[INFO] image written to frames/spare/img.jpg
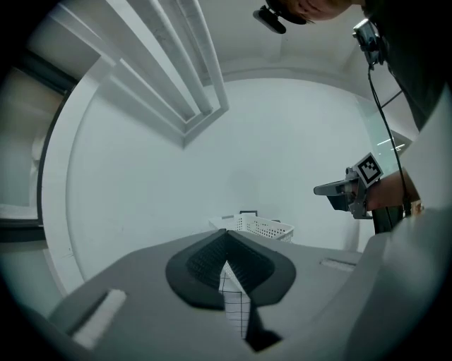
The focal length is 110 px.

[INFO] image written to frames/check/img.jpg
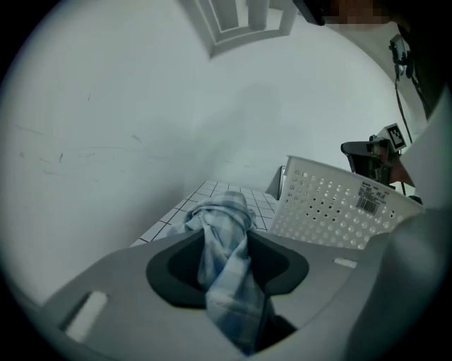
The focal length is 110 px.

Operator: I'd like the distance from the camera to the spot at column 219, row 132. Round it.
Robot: 25 in.
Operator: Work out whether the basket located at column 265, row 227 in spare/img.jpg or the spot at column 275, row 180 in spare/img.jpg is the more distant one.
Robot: The spot at column 275, row 180 in spare/img.jpg.
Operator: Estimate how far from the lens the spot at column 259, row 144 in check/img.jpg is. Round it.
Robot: 24 in.
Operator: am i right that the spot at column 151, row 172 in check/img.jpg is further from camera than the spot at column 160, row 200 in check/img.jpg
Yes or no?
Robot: No.
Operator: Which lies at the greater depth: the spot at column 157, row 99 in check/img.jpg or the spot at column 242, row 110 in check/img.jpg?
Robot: The spot at column 242, row 110 in check/img.jpg.
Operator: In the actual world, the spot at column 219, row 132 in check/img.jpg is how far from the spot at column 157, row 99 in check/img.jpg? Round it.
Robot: 15 in.
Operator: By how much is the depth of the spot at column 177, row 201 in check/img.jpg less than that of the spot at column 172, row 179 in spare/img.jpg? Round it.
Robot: 10 in.
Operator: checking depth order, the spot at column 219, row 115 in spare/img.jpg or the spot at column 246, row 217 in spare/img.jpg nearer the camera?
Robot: The spot at column 246, row 217 in spare/img.jpg.
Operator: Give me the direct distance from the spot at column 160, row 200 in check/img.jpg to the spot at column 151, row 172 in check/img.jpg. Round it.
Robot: 7 in.
